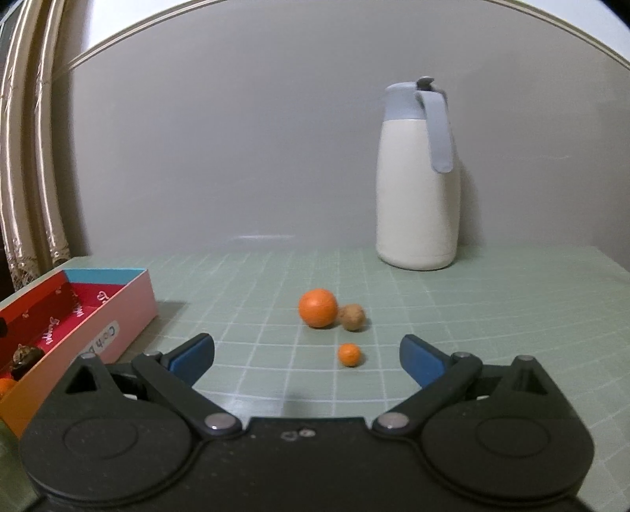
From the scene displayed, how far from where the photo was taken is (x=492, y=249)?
47.8 centimetres

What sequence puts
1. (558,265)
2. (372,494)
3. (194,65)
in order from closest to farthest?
(372,494) → (558,265) → (194,65)

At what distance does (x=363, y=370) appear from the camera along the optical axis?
229 mm

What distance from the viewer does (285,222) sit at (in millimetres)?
548

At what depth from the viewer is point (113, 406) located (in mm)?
53

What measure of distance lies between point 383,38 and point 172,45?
43.1 cm

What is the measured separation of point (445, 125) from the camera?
11.59 inches

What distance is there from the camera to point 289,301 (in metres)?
0.351

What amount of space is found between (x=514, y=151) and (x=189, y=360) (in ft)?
2.016

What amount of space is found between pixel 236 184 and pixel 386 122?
0.298 meters

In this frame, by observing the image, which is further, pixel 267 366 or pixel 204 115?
pixel 204 115

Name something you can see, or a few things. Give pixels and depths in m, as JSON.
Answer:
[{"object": "loose orange", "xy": [319, 308], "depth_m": 0.279}]

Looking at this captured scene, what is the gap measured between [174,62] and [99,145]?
0.911 feet

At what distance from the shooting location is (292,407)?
0.644ft

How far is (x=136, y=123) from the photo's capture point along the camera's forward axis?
0.510 metres

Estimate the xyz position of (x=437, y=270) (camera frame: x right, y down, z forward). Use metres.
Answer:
(0.190, 0.005, 0.405)

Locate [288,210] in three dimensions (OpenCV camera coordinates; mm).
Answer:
(-38, -105, 539)

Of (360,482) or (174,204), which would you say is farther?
(174,204)
